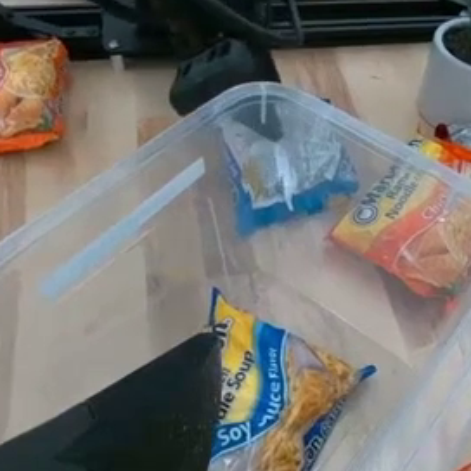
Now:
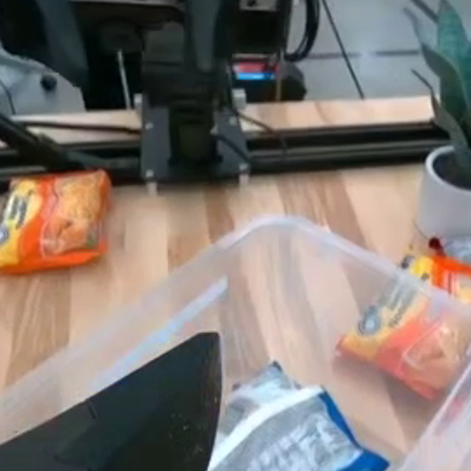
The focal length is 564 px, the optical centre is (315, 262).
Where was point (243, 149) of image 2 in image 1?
[223, 19]
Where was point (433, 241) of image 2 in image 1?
[440, 129]
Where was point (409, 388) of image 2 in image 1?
[405, 285]
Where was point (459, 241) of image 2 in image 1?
[470, 129]
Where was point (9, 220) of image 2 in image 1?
out of view
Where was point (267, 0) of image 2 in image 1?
out of view
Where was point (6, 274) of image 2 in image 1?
out of view
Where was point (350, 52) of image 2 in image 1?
out of view
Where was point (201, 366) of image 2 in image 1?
on the gripper
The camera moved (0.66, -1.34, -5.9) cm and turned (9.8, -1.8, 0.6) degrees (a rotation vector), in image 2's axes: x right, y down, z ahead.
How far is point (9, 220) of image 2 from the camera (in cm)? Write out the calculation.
Same point in image 1: out of view, so can't triangulate
Estimated depth ≈ 55.1 cm
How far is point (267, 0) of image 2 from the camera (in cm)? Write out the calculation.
Same point in image 1: out of view, so can't triangulate
Estimated depth ≈ 31.6 cm
